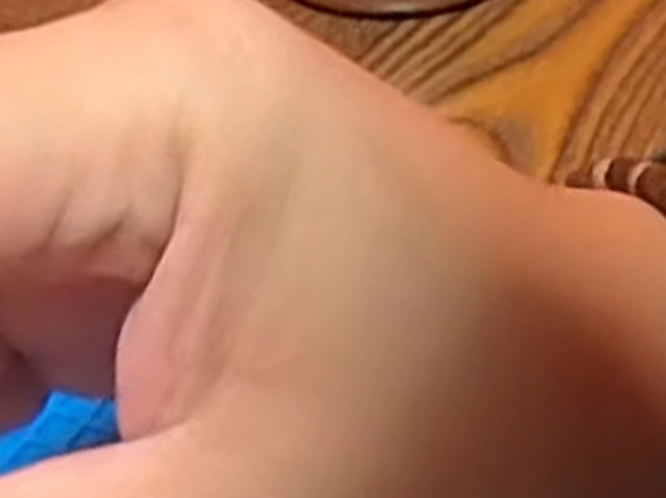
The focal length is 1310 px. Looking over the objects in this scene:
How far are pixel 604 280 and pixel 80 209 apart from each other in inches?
2.58

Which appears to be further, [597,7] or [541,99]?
[597,7]

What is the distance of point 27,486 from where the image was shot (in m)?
0.158

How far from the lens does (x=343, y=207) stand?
5.68 inches

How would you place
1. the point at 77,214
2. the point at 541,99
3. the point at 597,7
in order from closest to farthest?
the point at 77,214
the point at 541,99
the point at 597,7

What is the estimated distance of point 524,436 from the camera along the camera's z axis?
156 millimetres

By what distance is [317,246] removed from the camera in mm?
144

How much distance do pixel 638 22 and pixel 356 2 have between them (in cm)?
8.1

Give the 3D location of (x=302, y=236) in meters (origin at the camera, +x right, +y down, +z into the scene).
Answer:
(-0.003, -0.001, 0.144)

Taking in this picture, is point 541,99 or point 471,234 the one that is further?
point 541,99

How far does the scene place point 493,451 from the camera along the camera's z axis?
0.154 m

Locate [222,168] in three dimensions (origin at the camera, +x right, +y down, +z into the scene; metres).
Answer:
(-0.012, -0.009, 0.141)

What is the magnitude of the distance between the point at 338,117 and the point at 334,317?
23mm

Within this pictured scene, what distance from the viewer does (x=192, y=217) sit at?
14.3 centimetres

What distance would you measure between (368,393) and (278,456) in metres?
0.012

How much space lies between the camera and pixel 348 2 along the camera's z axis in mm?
380

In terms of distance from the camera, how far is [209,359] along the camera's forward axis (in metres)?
0.150

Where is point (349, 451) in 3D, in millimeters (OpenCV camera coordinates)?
(2, 23, 146)

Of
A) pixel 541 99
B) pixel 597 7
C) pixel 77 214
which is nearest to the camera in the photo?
pixel 77 214

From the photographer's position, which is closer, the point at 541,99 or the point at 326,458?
the point at 326,458

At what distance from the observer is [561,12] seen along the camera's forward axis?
373 mm

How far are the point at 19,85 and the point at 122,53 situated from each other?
1.2cm
